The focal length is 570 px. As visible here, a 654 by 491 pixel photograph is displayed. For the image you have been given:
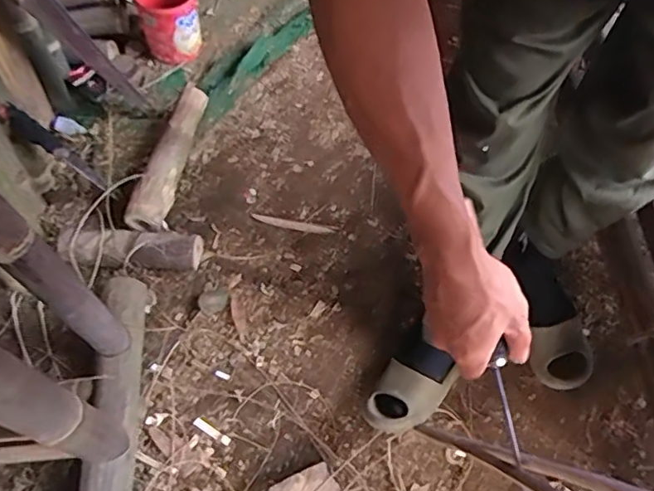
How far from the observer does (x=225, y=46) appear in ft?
4.913

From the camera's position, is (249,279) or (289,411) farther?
(249,279)

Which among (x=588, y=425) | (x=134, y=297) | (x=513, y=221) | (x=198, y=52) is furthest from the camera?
(x=198, y=52)

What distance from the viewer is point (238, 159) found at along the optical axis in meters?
1.296

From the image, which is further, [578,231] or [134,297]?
[134,297]

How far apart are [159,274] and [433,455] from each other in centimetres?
62.9

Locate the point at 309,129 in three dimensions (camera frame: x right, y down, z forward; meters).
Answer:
(-0.038, -0.261, 1.328)

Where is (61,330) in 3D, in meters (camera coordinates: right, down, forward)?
(-0.496, 0.162, 1.092)

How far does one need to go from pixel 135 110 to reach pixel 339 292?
2.230 feet

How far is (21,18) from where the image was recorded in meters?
1.263

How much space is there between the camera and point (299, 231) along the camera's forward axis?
1193 millimetres

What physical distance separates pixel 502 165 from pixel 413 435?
493mm

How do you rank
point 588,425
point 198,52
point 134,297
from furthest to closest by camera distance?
point 198,52
point 134,297
point 588,425

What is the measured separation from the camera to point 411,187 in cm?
39.7

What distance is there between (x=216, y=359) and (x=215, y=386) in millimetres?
53

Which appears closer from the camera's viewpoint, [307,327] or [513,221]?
[513,221]

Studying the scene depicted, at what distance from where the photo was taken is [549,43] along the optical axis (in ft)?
1.958

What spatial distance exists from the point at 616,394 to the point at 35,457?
0.963 metres

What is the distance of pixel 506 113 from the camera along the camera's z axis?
633 mm

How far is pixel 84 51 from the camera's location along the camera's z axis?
1.331 metres

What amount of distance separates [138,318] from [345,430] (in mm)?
424

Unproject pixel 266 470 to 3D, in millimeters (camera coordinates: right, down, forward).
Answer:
(-103, 383, 949)

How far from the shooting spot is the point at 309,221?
1203 millimetres
